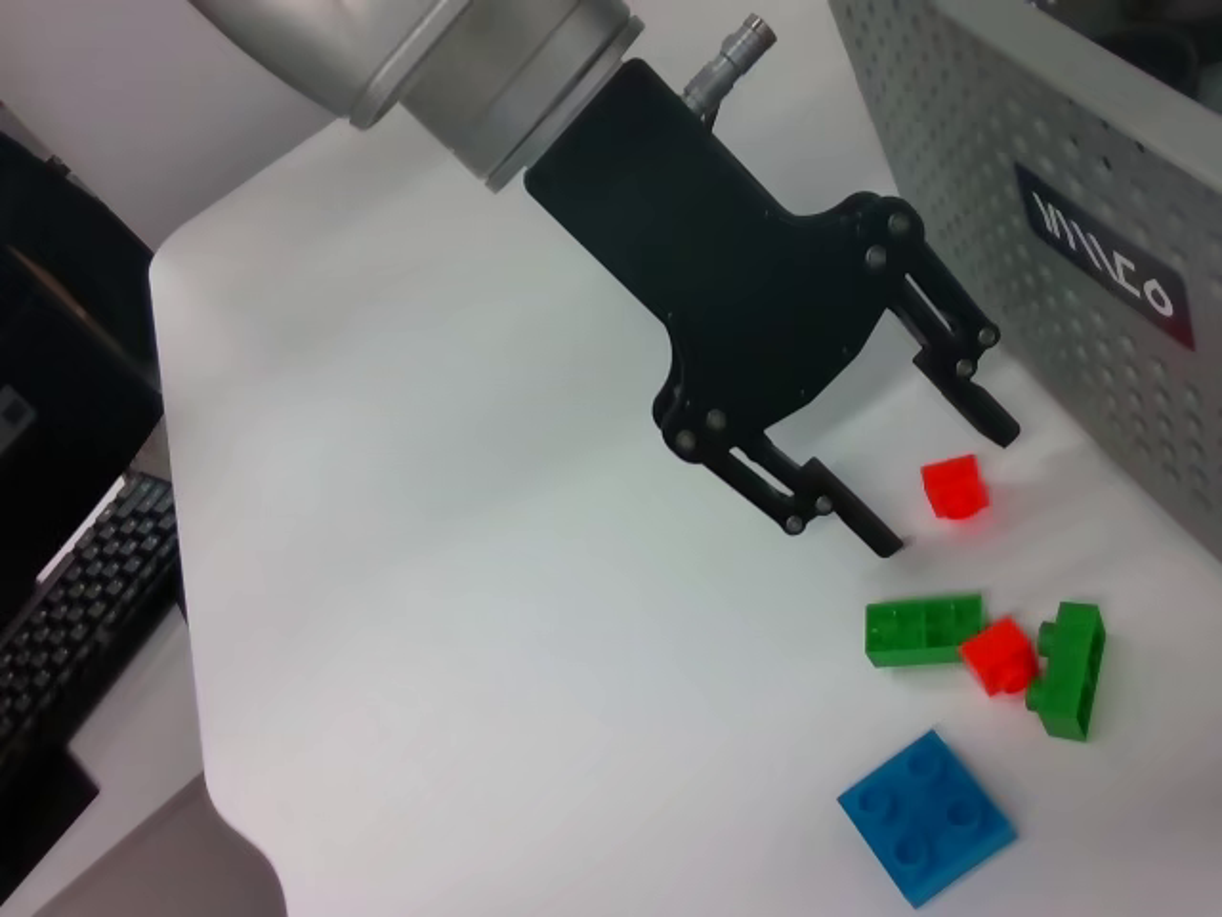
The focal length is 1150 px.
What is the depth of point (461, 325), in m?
0.502
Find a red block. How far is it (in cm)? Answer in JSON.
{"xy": [953, 486], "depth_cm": 33.1}
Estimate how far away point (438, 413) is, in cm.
47.4
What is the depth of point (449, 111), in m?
0.254
